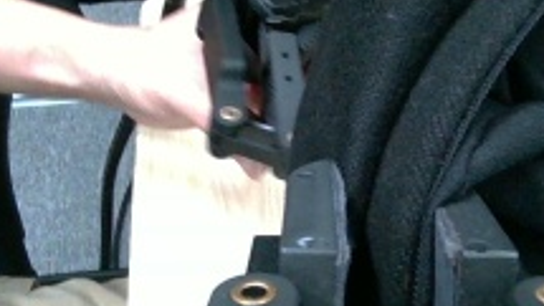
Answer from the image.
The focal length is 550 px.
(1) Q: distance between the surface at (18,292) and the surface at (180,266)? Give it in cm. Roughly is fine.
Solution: About 18 cm.
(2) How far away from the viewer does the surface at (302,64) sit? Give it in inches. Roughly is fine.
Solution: About 8 in.
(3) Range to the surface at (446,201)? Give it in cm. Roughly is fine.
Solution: About 8 cm.
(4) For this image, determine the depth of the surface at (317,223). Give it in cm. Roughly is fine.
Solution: About 8 cm.
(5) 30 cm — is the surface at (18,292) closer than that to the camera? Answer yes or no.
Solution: No.
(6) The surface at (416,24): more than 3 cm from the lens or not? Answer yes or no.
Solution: Yes.
